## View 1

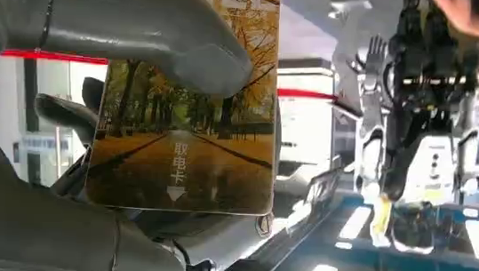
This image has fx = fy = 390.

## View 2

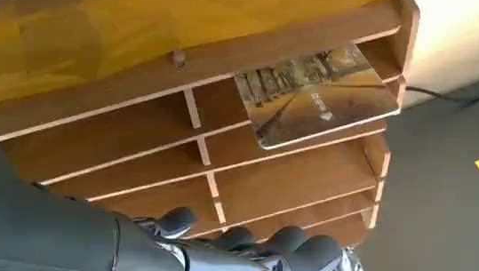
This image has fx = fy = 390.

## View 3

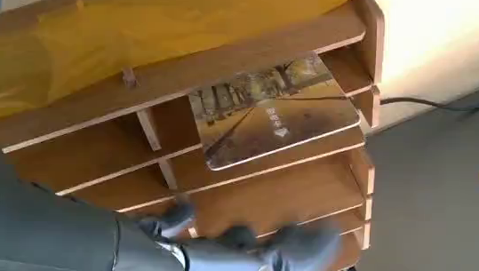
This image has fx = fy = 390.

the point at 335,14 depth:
0.17 meters.
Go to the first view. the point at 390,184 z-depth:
2.04 meters.
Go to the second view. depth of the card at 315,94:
0.16 meters.
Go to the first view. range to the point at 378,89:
2.04 meters.
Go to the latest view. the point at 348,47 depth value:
0.20 meters.
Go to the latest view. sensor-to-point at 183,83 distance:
0.16 meters.
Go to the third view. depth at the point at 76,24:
0.18 meters.
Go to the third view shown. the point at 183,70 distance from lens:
0.16 meters.
